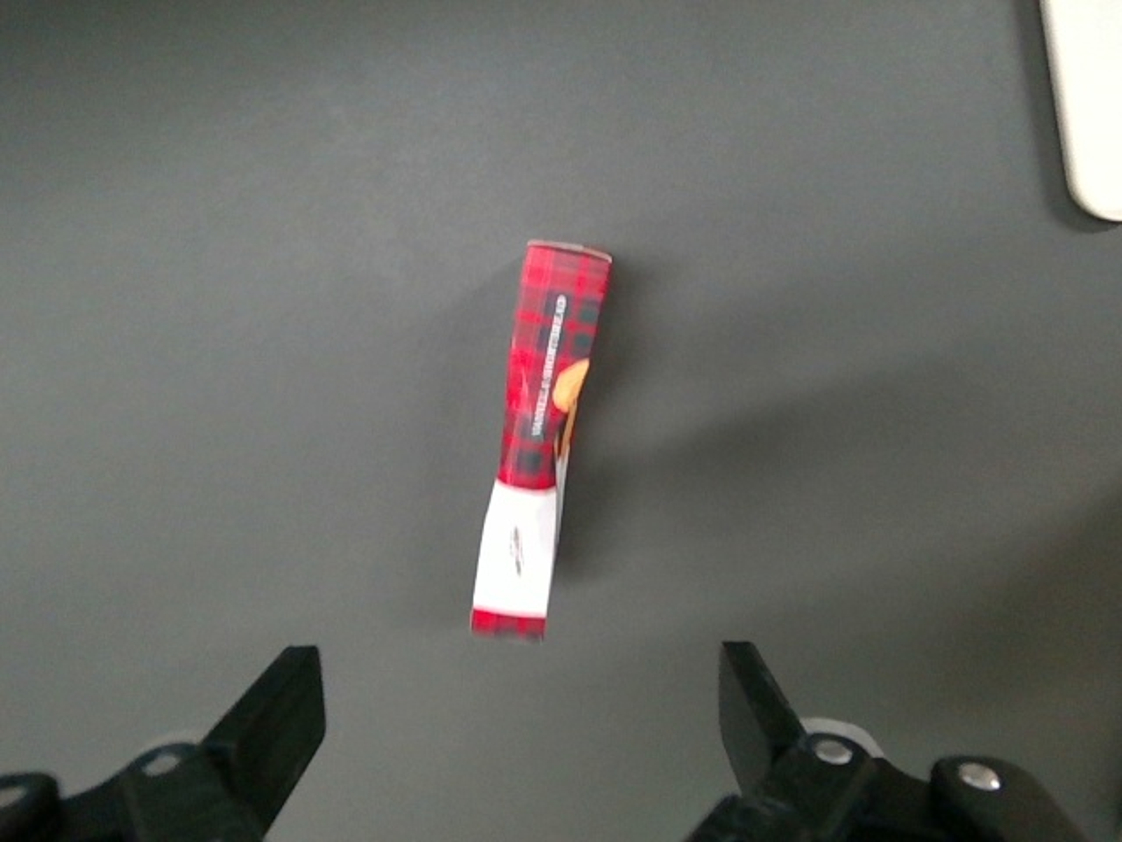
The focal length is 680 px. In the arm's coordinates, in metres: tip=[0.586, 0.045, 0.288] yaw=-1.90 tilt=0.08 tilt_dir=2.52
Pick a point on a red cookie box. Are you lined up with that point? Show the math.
Red cookie box: at (540, 448)
Going straight down, the gripper lands at: (547, 452)
Error right in the image ≈ -0.003 m
Error up in the image ≈ 0.002 m
Image right, in the arm's axes = (cos(yaw), sin(yaw)) = (cos(-1.90), sin(-1.90)) = (-0.323, -0.946)
Image up, in the arm's axes = (-sin(yaw), cos(yaw)) = (0.946, -0.323)
Move = error right * image right + error up * image up = -0.003 * (-0.323, -0.946) + 0.002 * (0.946, -0.323) = (0.003, 0.002) m
Target = tip + move = (0.586, 0.045) + (0.003, 0.002) = (0.589, 0.047) m
Distance to move = sqrt(0.003^2 + 0.002^2) = 0.004 m
Lined up (within 0.02 m)? 0.004 < 0.02, so yes
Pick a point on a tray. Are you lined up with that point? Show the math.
Tray: at (1091, 106)
Going straight down, the gripper lands at: (547, 452)
Error right in the image ≈ 0.308 m
Error up in the image ≈ 0.173 m
Image right, in the arm's axes = (cos(yaw), sin(yaw)) = (cos(-1.90), sin(-1.90)) = (-0.323, -0.946)
Image up, in the arm's axes = (-sin(yaw), cos(yaw)) = (0.946, -0.323)
Move = error right * image right + error up * image up = 0.308 * (-0.323, -0.946) + 0.173 * (0.946, -0.323) = (0.064, -0.347) m
Target = tip + move = (0.586, 0.045) + (0.064, -0.347) = (0.650, -0.302) m
Distance to move = sqrt(0.064^2 + (-0.347)^2) = 0.353 m
Lined up (within 0.02 m)? 0.353 >= 0.02, so no
